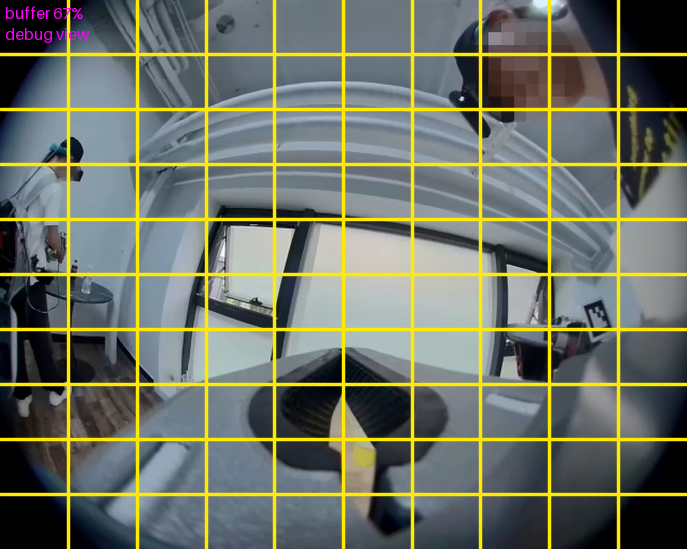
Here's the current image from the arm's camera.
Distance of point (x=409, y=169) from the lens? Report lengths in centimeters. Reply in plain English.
Roughly 92.8 cm.

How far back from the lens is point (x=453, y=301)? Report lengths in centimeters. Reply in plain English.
It's about 109.9 cm away.

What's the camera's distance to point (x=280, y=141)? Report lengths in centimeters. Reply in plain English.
That's 79.4 cm.

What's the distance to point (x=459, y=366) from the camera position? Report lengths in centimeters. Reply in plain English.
Its depth is about 98.8 cm.

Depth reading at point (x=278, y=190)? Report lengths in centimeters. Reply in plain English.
Maybe 100.4 cm.

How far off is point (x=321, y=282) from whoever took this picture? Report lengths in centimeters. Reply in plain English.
About 118.6 cm.

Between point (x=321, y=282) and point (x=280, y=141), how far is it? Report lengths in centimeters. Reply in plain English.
Looks like 98.8 cm.

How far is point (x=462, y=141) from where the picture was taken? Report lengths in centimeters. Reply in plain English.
That's 62.0 cm.

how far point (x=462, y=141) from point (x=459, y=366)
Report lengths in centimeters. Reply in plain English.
Close to 150.5 cm.

